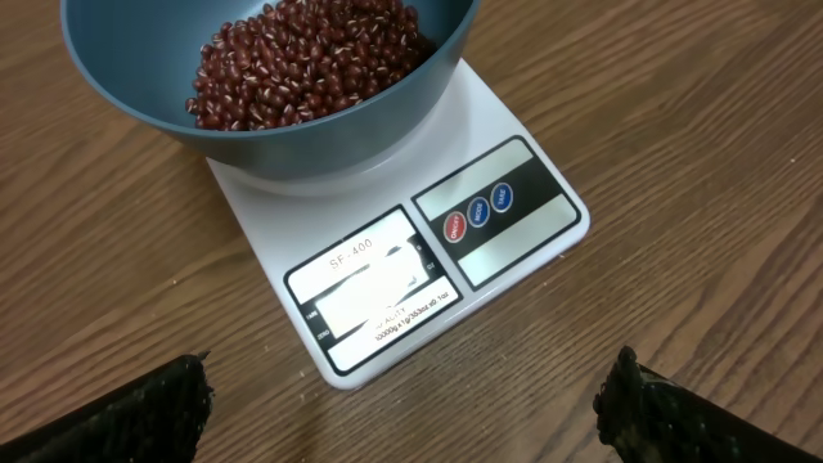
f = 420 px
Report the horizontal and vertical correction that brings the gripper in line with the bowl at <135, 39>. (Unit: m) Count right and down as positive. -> (-0.125, -0.069)
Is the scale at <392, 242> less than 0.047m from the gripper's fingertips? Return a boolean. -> False
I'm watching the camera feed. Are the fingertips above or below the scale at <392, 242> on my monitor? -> Below
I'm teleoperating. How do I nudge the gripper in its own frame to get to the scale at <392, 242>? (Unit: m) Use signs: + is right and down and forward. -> (-0.009, 0.022, 0.111)
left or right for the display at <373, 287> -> left
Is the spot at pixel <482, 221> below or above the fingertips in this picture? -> Above
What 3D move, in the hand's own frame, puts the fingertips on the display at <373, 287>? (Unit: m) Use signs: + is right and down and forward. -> (-0.018, 0.038, 0.096)
